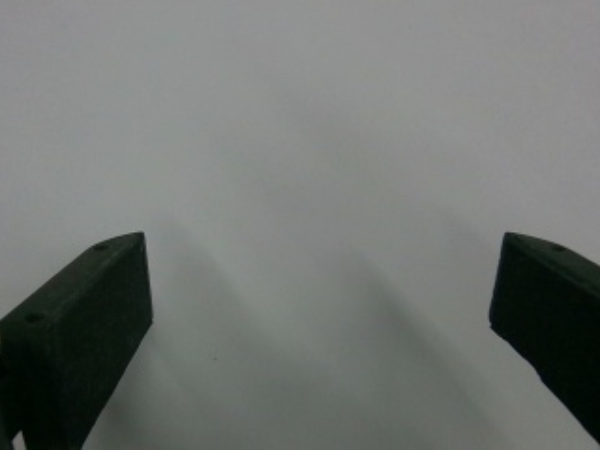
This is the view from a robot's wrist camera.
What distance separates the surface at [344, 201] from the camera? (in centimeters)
13.3 cm

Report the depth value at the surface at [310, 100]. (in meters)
0.148 m

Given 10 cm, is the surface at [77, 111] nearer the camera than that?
no

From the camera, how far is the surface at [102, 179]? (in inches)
4.6 in

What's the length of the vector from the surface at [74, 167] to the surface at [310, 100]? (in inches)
3.2 in

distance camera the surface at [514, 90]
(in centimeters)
17.8 cm

